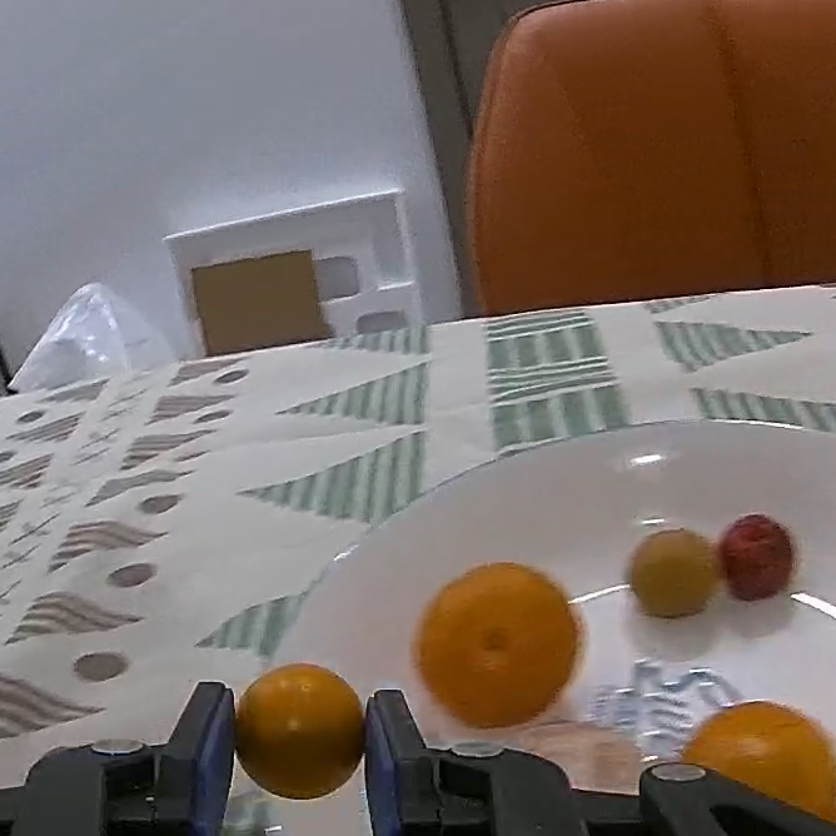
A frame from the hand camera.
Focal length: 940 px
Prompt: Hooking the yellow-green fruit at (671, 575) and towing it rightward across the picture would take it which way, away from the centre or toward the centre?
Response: away from the centre

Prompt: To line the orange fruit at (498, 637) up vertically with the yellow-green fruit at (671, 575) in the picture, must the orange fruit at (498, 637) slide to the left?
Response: no

